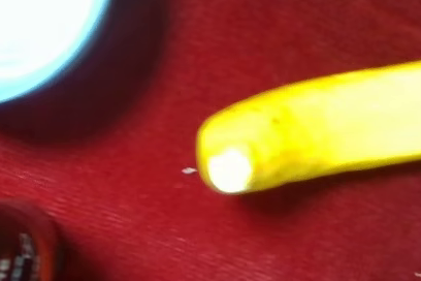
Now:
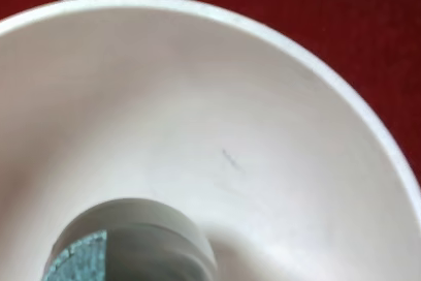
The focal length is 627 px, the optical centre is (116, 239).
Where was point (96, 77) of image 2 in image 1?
out of view
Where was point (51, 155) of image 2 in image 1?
out of view
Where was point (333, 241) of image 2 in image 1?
out of view
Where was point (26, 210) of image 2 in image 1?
out of view
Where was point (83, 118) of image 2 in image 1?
out of view
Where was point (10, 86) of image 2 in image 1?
out of view
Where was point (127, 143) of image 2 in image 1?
out of view
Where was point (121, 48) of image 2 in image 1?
out of view
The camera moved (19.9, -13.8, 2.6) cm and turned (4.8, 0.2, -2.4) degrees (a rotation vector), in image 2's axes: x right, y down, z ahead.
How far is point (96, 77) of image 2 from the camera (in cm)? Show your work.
Match in image 1: out of view, so can't triangulate
Estimated depth ≈ 18.4 cm
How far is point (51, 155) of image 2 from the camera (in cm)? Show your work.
Match in image 1: out of view, so can't triangulate
Estimated depth ≈ 20.9 cm
